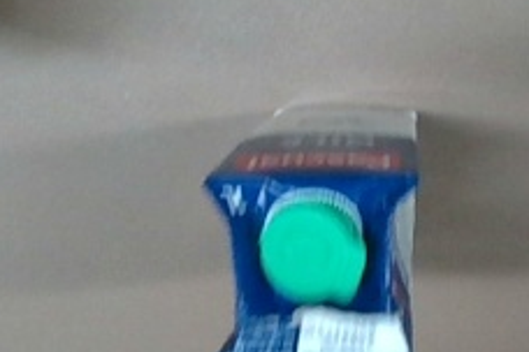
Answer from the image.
Question: how wide would u say the green cap @ [309, 235] is
(in centimetres) No need to be exact. Format: JSON
Answer: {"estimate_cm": 3}

